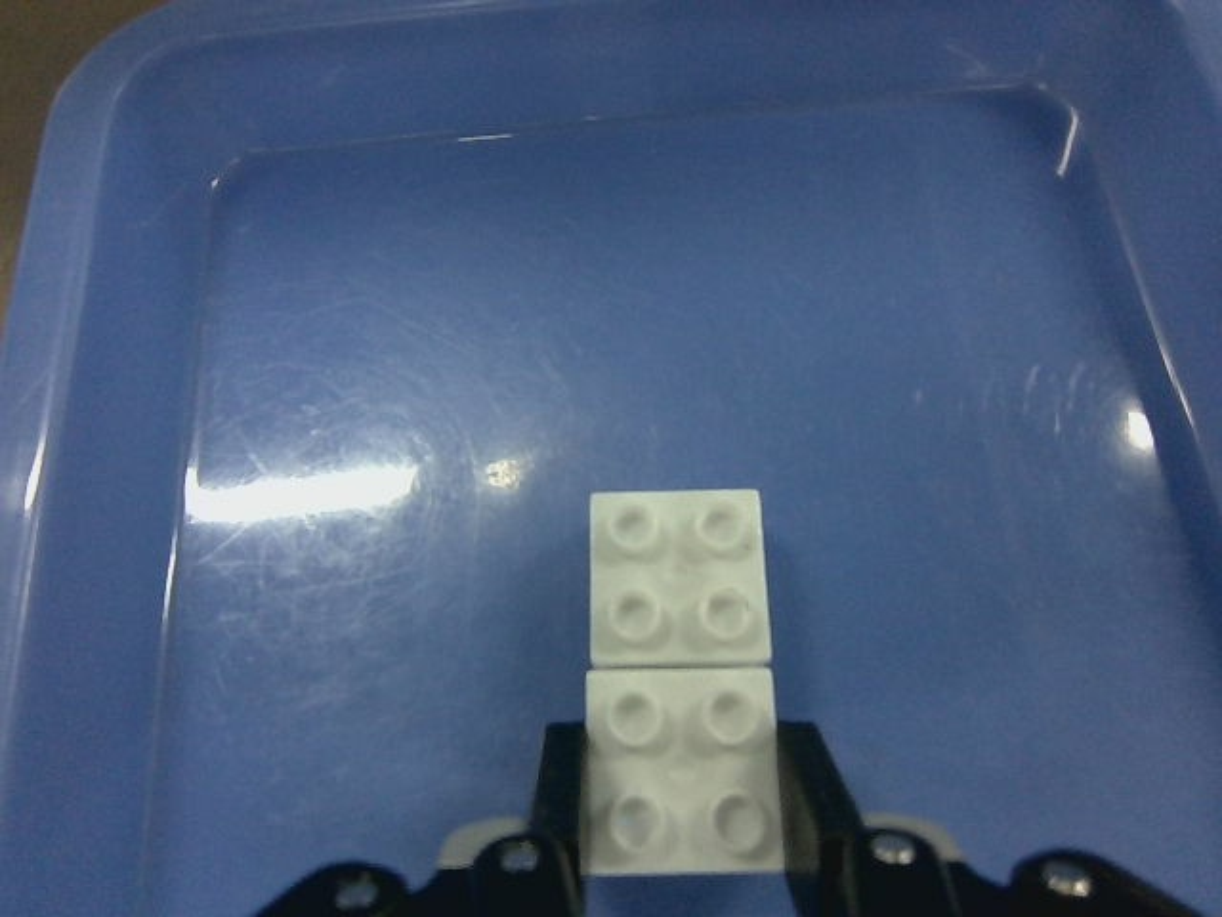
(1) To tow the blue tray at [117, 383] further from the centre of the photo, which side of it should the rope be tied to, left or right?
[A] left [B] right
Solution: A
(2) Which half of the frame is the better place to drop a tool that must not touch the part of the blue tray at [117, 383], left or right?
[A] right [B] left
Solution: A
